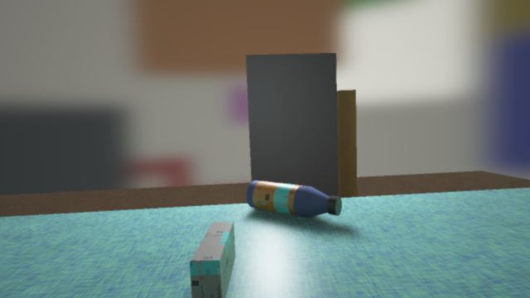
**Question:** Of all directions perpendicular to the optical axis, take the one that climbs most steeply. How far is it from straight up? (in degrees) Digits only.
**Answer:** 5

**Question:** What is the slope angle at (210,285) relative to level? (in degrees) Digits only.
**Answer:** 90

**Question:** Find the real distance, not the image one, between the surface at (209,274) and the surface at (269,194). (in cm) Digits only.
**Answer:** 24.2

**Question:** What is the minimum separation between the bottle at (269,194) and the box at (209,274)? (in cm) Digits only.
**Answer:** 14.2

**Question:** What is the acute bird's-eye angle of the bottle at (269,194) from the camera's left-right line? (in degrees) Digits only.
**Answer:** 35

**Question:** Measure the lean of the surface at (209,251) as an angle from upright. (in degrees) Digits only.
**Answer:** 90

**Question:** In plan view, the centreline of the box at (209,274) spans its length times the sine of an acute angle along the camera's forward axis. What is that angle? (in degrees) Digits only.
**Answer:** 90

